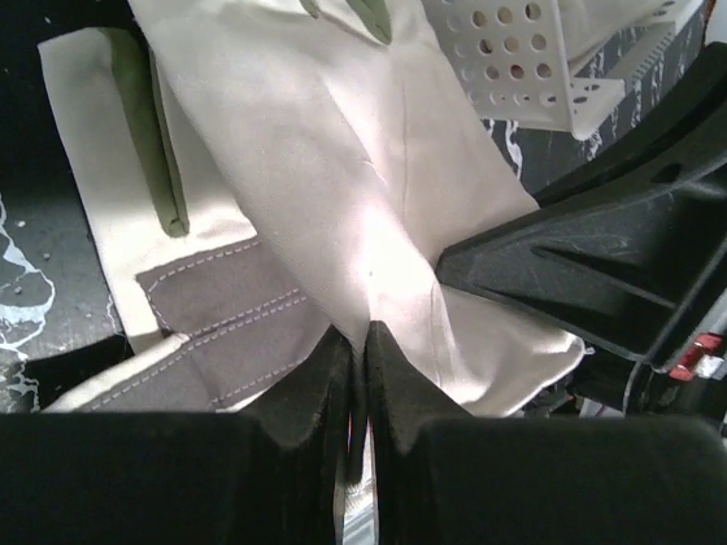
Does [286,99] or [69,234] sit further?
[69,234]

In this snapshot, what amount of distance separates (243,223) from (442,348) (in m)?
0.11

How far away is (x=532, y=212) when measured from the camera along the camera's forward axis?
0.18 meters

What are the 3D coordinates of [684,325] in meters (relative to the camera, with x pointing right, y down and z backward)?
(0.104, 0.017, -0.165)

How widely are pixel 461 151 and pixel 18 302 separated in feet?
0.57

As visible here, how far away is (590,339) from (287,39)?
14.3cm

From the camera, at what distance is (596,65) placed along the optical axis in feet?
1.15

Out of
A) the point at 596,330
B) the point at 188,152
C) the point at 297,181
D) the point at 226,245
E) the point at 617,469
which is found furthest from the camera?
the point at 226,245

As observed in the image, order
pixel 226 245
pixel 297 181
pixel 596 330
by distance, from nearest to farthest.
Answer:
pixel 297 181 → pixel 596 330 → pixel 226 245

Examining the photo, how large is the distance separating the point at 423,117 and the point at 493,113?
0.12 metres

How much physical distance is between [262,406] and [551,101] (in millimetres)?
238

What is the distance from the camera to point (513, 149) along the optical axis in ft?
1.25

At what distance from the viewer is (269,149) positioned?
5.26 inches

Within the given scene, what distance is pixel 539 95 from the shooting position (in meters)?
0.26

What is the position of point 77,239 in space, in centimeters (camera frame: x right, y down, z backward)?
(-10.9, -1.3, -19.3)

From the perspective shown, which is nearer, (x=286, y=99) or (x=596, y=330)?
(x=286, y=99)

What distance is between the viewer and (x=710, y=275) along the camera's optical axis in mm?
157

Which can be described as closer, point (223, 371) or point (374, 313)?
point (374, 313)

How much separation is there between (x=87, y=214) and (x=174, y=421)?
0.18m

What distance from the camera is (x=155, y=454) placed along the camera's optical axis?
3.3 cm

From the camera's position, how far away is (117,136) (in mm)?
187

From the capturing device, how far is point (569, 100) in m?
0.25

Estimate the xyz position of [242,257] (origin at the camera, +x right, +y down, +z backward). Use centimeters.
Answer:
(-5.5, -0.7, -23.2)
